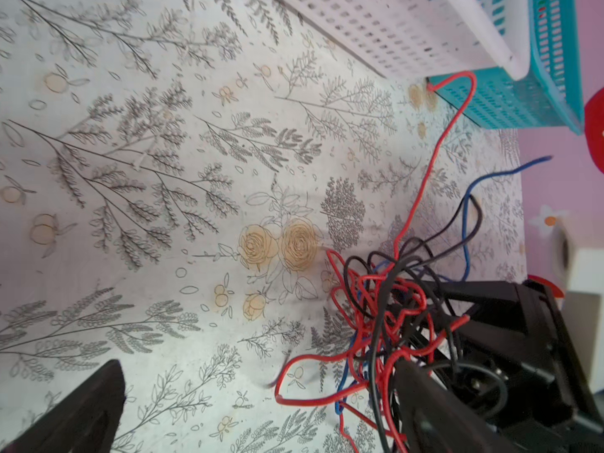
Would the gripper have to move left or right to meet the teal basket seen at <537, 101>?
The answer is right.
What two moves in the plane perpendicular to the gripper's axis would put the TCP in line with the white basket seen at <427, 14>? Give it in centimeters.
The gripper should go 11.4 cm right and 11.7 cm up.
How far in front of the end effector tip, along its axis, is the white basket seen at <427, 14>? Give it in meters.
About 0.161 m along the axis.
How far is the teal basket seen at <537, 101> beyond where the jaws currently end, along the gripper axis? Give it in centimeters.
Approx. 27.7 cm.
